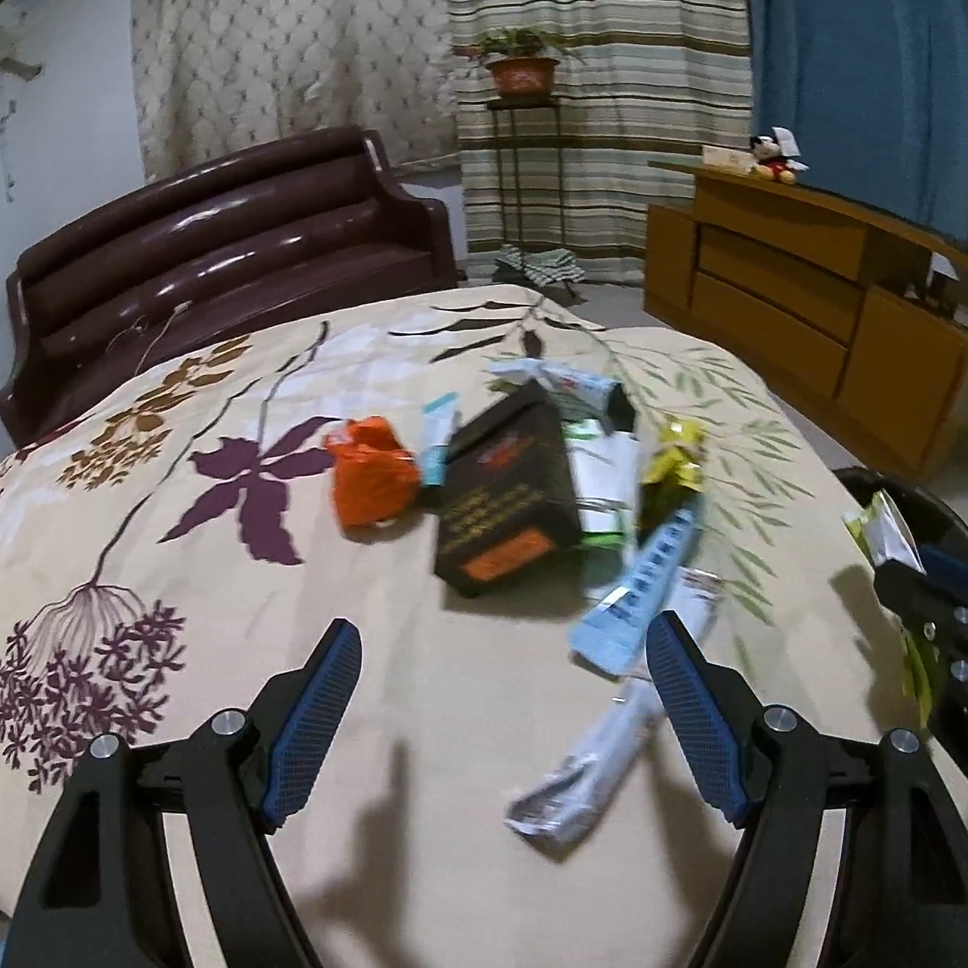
The orange bag seen at (373, 475) to the floral bedspread seen at (154, 558), how far?
1) 0.067 m
2) 0.138 m
2
How far should the jaws open to grab the orange bag?
1) 0.037 m
2) 0.077 m
1
Out of the dark box and the floral bedspread, which one is the farther away?
1) the floral bedspread
2) the dark box
1
